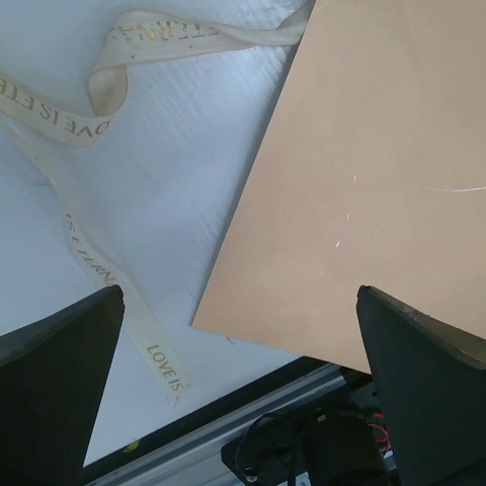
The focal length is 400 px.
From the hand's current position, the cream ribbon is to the left.
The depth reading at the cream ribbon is 201 mm.
